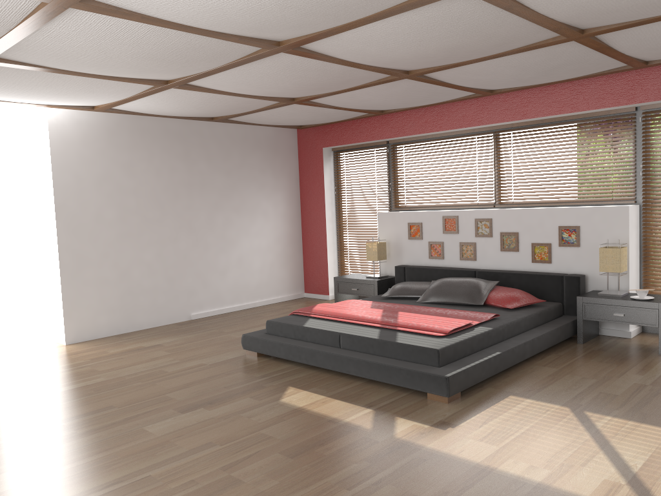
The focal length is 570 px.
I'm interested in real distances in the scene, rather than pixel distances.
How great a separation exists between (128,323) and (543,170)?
477 centimetres

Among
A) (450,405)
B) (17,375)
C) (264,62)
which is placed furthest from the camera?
(17,375)

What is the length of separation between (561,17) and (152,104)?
3.71 meters

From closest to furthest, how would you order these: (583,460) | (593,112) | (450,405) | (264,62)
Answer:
(583,460)
(450,405)
(264,62)
(593,112)

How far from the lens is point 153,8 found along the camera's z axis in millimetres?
2907

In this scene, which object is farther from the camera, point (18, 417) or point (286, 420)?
point (18, 417)

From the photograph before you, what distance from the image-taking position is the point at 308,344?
4707 millimetres

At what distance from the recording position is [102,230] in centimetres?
616

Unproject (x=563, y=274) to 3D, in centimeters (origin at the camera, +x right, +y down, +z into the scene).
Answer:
(221, 25, 543)

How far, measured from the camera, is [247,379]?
14.6 feet

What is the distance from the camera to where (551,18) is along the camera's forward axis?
3.39 meters

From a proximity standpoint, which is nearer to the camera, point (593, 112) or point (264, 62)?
point (264, 62)

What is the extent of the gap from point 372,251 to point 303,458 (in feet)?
13.2

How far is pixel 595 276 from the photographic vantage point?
5.37 metres

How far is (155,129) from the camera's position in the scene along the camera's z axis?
6579 mm

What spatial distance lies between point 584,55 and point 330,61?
1906mm

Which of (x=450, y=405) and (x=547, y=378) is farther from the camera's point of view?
(x=547, y=378)

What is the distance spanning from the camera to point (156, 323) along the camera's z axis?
6641 mm

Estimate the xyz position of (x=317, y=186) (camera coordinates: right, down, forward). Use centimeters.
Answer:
(-18, -86, 796)

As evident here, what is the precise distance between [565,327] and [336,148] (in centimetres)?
402

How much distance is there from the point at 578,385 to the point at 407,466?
1.74 meters

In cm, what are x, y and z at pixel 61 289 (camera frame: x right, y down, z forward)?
(-275, 43, 586)

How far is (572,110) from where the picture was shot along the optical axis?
548cm
